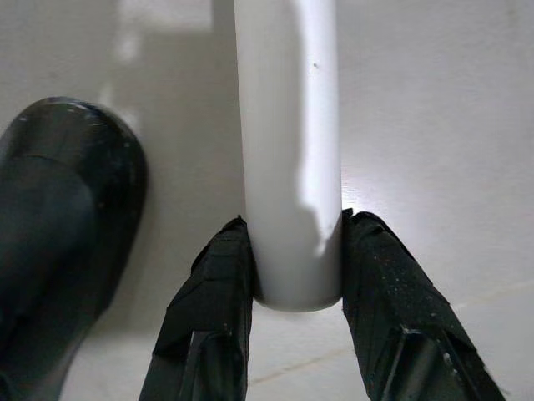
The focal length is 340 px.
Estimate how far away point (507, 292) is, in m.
0.178
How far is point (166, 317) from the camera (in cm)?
6.5
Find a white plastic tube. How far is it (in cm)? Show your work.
Location: (286, 37)
Edges: (244, 156), (338, 152)
Size in pixels = sqrt((338 - 244)^2 + (156 - 152)^2) = 94 px
Physical size: about 2.4 cm
Distance = focal length * physical size / size in pixels = 340 * 2.4 / 94 = 8.7 cm
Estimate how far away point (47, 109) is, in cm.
16.8
